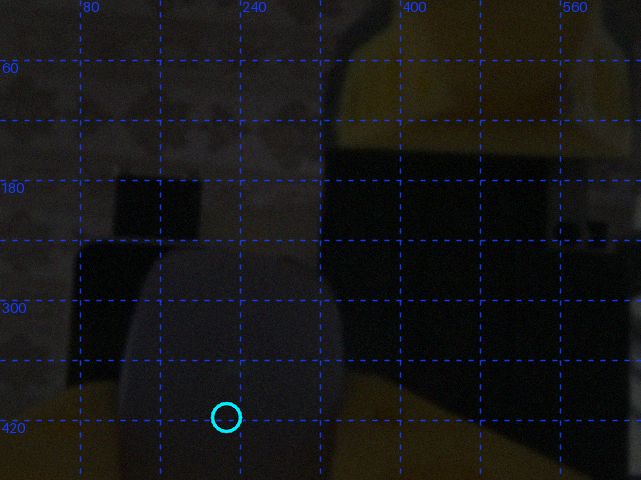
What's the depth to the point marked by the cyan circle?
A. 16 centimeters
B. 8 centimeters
B. 8 centimeters
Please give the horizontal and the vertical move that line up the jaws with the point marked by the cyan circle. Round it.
0 centimeters right, 1 centimeter up
